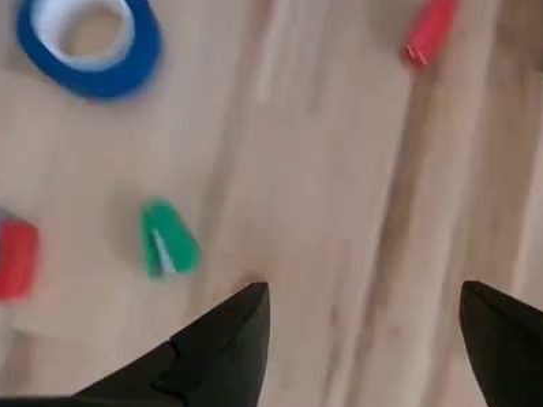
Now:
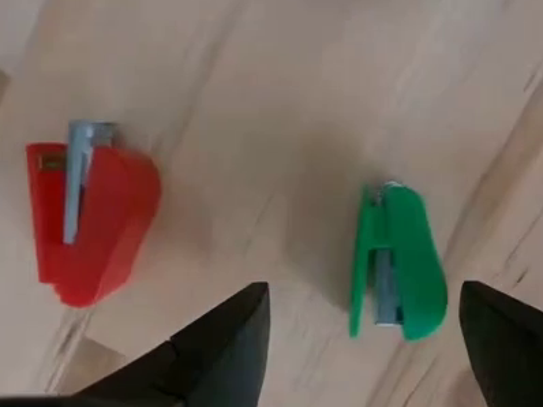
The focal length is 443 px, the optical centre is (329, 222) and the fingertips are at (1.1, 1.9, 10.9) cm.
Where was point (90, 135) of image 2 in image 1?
out of view
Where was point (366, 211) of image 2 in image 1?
[143, 215]
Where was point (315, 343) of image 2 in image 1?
[130, 289]
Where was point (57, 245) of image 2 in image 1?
out of view
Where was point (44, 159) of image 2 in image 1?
out of view
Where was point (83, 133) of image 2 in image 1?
out of view
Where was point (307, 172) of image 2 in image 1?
[114, 207]
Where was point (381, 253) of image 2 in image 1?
[154, 232]
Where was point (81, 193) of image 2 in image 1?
out of view
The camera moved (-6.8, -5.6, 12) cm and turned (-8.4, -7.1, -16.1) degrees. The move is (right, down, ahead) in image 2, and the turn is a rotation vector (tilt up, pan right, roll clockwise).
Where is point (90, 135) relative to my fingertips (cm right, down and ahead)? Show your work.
Match in image 1: out of view, so can't triangulate
Depth: about 10.9 cm
Right of the camera = (x - centre x) * depth / focal length = (90 - 329) * 10.9 / 443 = -5.9 cm
Down from the camera = (y - centre y) * depth / focal length = (135 - 222) * 10.9 / 443 = -2.1 cm
From the fingertips = (right, down, depth) - fingertips = (-5.9, -2.1, 10.9) - (1.1, 1.9, 10.9) = (-7.0, -4.0, 0.0) cm
Between the fingers? no
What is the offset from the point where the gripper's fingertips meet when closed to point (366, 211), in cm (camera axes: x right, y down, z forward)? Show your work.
Match in image 1: (143, 215)
Lens distortion: small
Without the rotation = (143, 215) rotated by (8.4, 7.1, 16.1) degrees = (219, 109)
Parallax in x = 219 - 366 = -147 px
Pixels from centre = 219 - 329 = -110 px
Depth = (focal length * move right - pixels from centre * move ahead) / parallax = (443 * (-6.8) - (-110) * 12) / (-147) = (-3012.4 - (-1320)) / (-147) = -1692.4 / (-147) = 11.5 cm
Right of the camera = (x - centre x) * depth / focal length = (366 - 329) * 11.5 / 443 = 1.0 cm
Down from the camera = (y - centre y) * depth / focal length = (211 - 222) * 11.5 / 443 = -0.3 cm
From the fingertips = (right, down, depth) - fingertips = (1.0, -0.3, 11.5) - (1.1, 1.9, 10.9) = (-0.1, -2.2, 0.6) cm
Between the fingers? maybe
